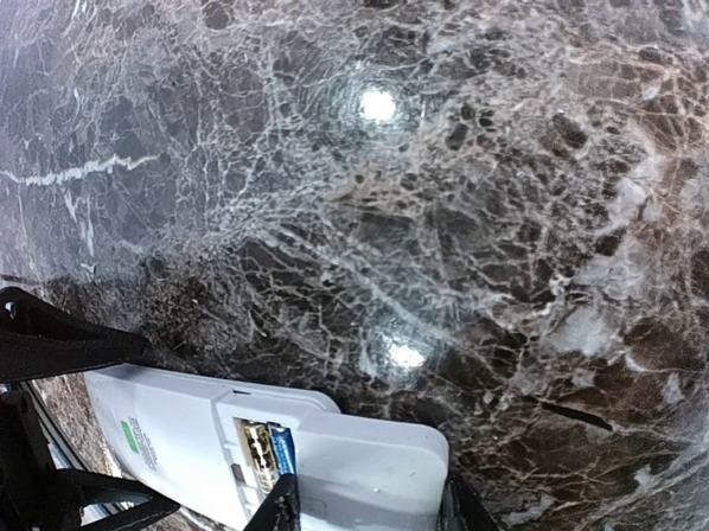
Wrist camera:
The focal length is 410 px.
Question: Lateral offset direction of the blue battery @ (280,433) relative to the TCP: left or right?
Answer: Left.

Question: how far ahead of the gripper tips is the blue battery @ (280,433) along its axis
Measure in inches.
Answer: Roughly 0.4 inches.

